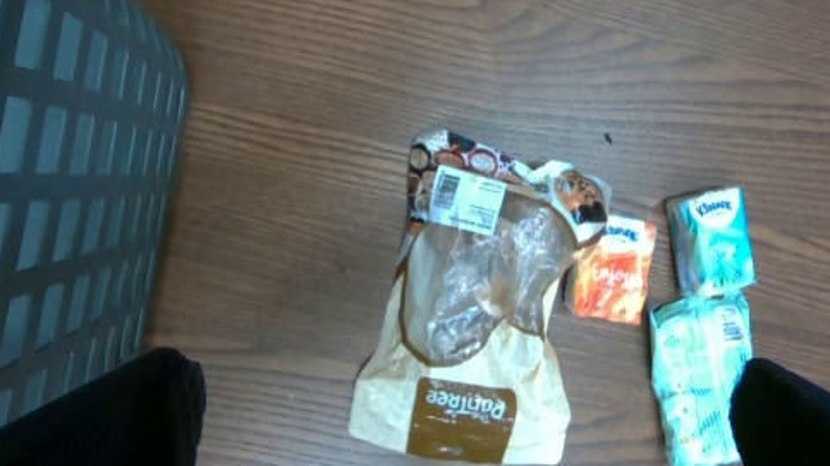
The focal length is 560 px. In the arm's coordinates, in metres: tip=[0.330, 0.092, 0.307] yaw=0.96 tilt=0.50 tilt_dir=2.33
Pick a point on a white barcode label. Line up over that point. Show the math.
White barcode label: at (466, 198)
Where the gripper would land: (416, 249)
Gap right in the picture ~ 0.033 m
Gap up in the picture ~ 0.034 m
Picture right, in the arm's axes = (cos(yaw), sin(yaw)) = (cos(0.96), sin(0.96)) = (0.574, 0.819)
Picture up, in the arm's axes = (-sin(yaw), cos(yaw)) = (-0.819, 0.574)
Move = gap right * picture right + gap up * picture up = 0.033 * (0.574, 0.819) + 0.034 * (-0.819, 0.574) = (-0.009, 0.047) m
New position = tip + move = (0.330, 0.092) + (-0.009, 0.047) = (0.321, 0.139) m
Length of the move = sqrt((-0.009)**2 + 0.047**2) = 0.048 m
Lined up to begin with (within 0.02 m)? 0.048 >= 0.02, so no
